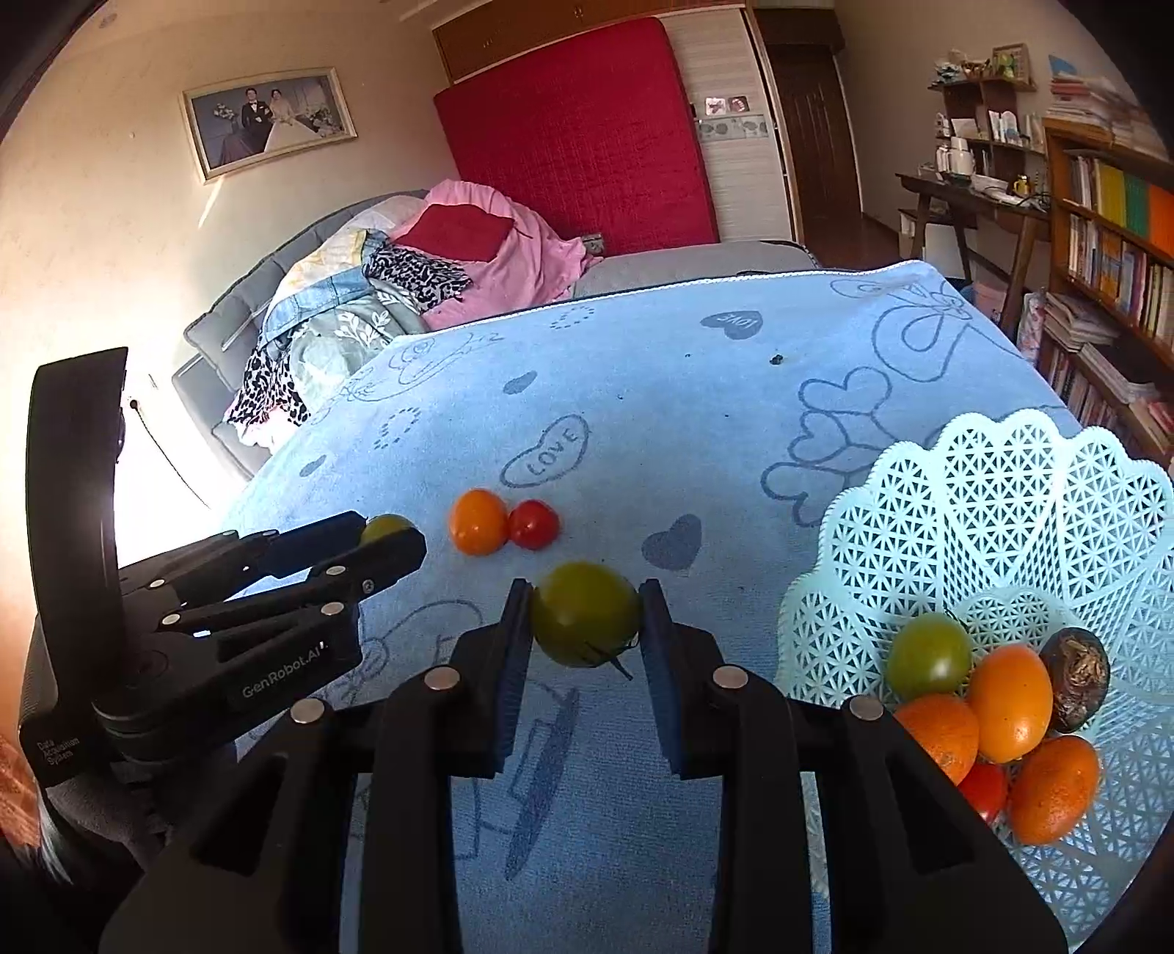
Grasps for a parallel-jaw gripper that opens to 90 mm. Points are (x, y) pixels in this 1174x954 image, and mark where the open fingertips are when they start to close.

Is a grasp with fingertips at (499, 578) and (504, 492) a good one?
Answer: Yes

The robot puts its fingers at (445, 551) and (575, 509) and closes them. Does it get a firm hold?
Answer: Yes

